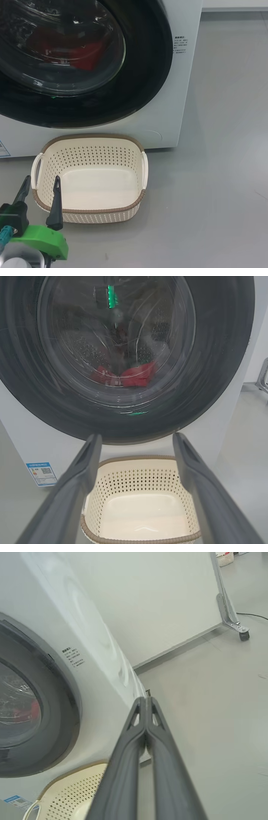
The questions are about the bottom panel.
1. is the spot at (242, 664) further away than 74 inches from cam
no
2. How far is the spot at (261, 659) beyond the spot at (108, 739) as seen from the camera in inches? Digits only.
9.0
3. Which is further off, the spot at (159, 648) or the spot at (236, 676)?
spot at (159, 648)
